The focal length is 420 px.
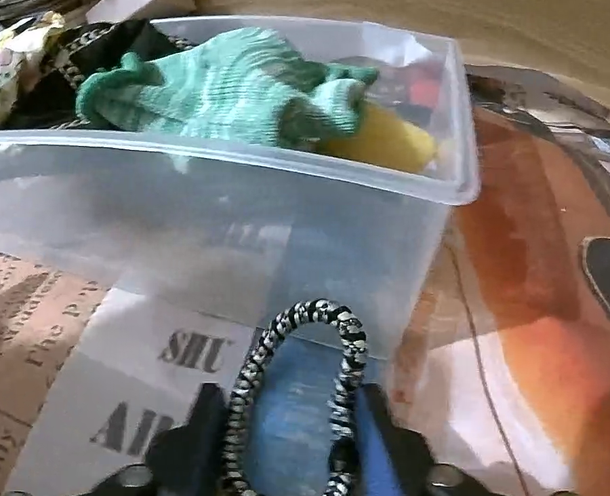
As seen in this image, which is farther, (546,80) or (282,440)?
(546,80)

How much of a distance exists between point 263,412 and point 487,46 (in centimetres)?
33.2

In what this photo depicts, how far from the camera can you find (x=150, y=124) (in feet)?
0.437

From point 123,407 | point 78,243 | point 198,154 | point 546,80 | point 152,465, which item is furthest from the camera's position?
point 546,80

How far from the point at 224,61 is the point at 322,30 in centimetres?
12.6

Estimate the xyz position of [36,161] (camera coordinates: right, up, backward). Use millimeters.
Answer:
(-87, 31, -115)

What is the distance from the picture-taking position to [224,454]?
0.101 m

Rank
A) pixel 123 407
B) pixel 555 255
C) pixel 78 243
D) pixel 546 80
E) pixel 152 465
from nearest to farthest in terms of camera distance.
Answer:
pixel 152 465
pixel 123 407
pixel 78 243
pixel 555 255
pixel 546 80

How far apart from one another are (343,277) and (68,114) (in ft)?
0.462

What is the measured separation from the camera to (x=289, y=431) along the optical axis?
115 mm

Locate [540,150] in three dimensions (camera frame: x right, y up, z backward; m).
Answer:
(0.159, 0.070, -0.247)

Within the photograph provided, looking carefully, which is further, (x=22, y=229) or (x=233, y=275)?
(x=22, y=229)

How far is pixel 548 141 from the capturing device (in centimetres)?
27.3

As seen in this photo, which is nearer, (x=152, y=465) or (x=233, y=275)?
(x=152, y=465)

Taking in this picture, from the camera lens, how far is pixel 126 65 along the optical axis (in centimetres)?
14.7

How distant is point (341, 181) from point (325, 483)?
0.258 feet

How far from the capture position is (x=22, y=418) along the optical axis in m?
0.111

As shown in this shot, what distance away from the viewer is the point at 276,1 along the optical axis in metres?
0.329

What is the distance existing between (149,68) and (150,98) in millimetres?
22

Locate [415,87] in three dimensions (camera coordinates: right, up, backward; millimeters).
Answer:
(64, 94, -225)

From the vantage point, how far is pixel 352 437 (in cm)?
10.6

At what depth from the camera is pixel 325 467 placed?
105 mm

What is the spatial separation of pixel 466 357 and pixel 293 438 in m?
0.066
